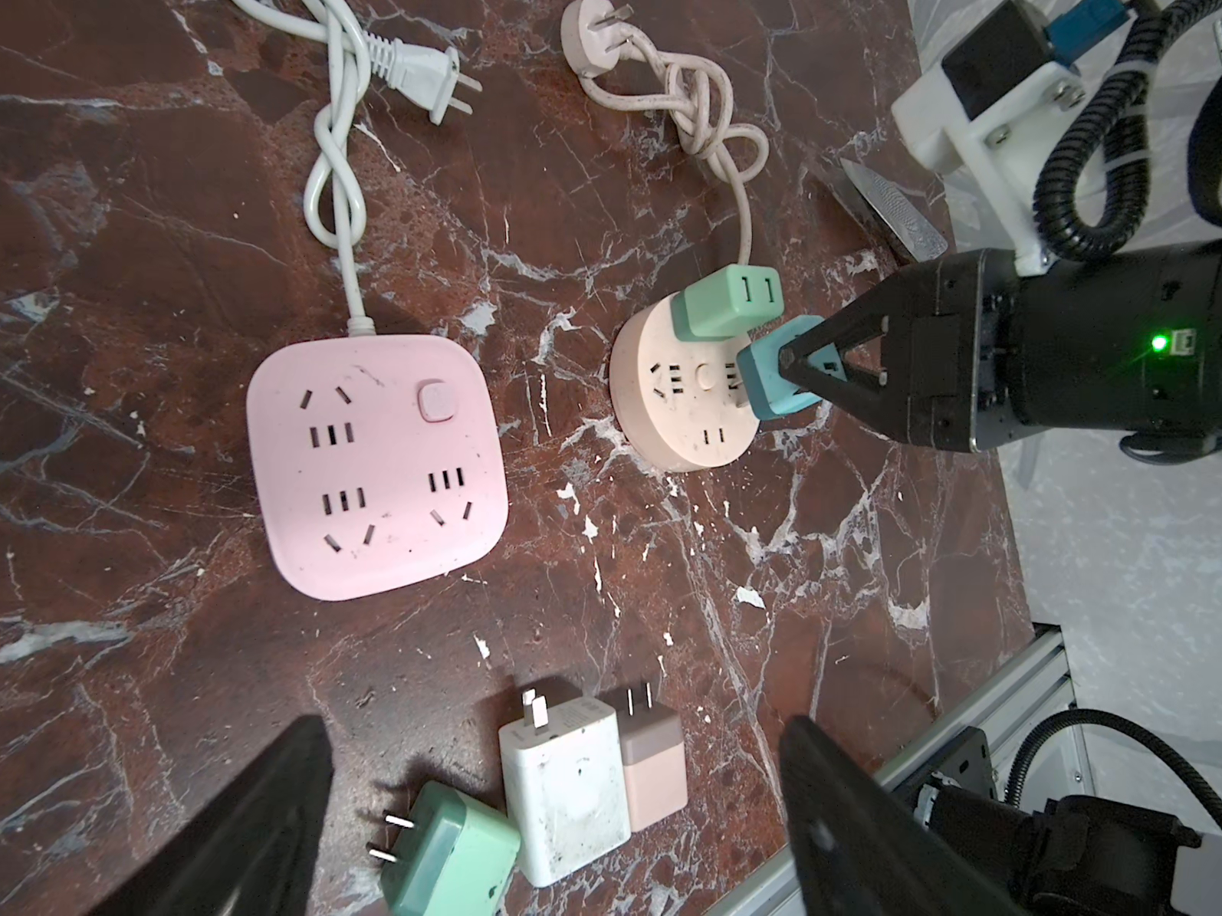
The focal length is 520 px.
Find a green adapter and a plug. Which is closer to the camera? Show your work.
Green adapter: at (448, 872), depth ≈ 21.1 cm
Plug: at (418, 70), depth ≈ 24.5 cm
Comparison: 21.1 < 24.5
Closer to the camera: green adapter
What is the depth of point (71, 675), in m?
0.183
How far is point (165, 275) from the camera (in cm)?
21.0
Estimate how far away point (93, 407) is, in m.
0.194
